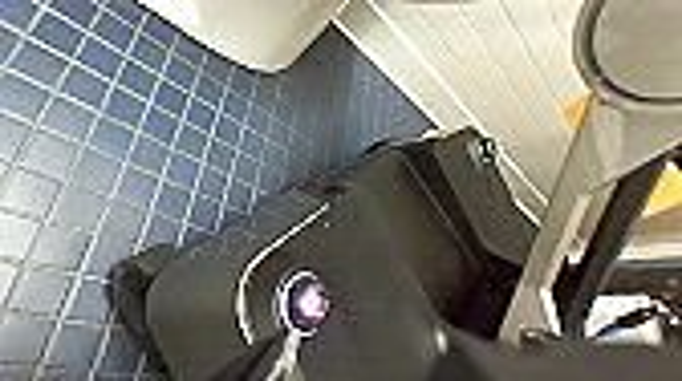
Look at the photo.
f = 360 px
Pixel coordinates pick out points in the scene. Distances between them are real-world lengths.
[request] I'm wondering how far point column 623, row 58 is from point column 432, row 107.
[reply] Approx. 96.2 cm
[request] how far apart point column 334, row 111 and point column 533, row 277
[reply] Approx. 61.6 cm
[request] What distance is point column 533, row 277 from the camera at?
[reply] Approx. 39.9 cm
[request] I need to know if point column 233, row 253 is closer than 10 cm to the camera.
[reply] Nope
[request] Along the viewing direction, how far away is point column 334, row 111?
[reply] Approx. 88.8 cm
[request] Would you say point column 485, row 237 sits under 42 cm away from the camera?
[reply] Nope
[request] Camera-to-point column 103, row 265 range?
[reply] Approx. 47.1 cm
